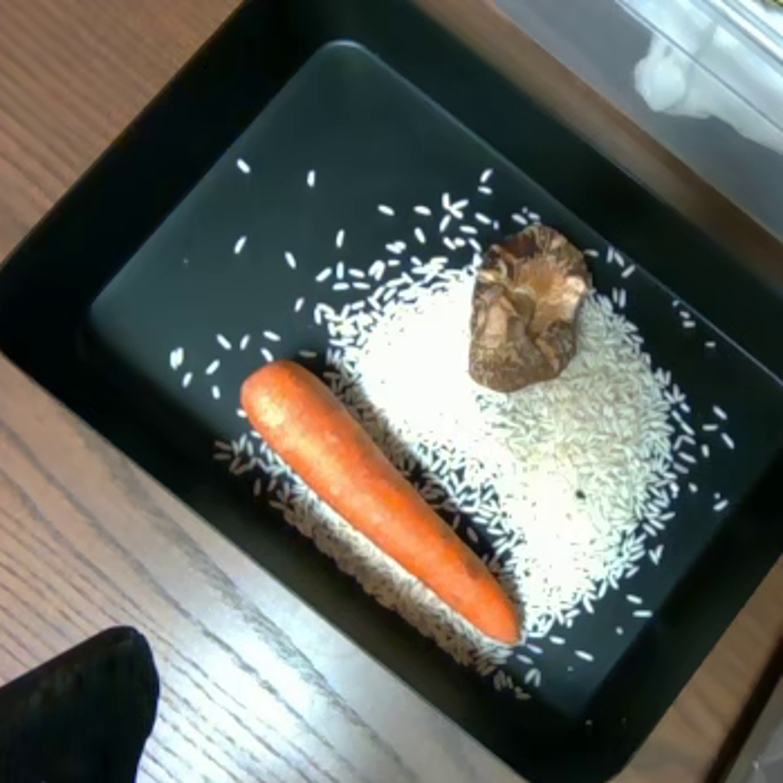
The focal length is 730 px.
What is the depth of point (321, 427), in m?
0.254
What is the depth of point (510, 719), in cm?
27.5
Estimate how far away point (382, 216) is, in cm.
29.1
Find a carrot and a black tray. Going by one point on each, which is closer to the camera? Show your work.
Carrot: at (308, 429), depth: about 25.3 cm
Black tray: at (124, 283), depth: about 28.4 cm
Depths: 25.3 < 28.4
Answer: carrot
